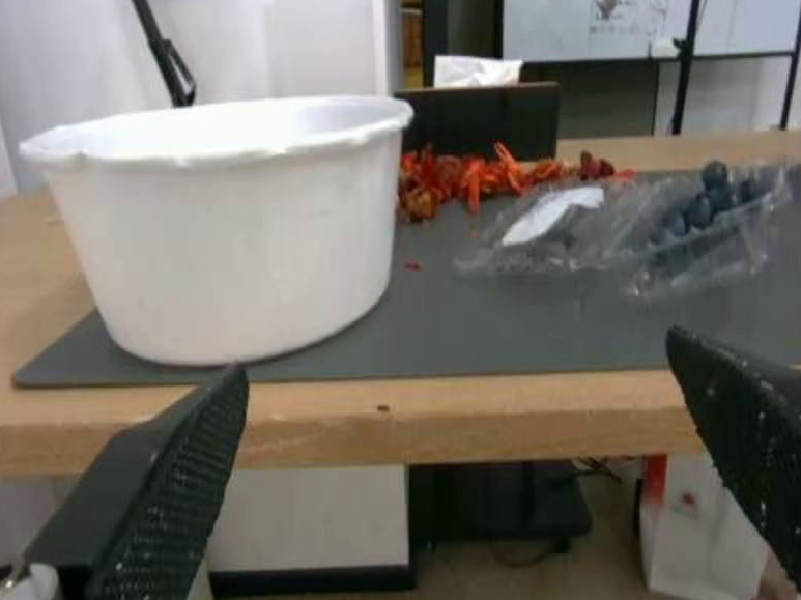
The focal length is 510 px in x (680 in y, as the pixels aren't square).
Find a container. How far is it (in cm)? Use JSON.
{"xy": [231, 226], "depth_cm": 24.4}
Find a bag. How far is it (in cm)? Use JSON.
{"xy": [704, 552], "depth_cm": 106.0}
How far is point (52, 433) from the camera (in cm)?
24.9
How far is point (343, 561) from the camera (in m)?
1.154
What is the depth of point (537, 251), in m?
0.353
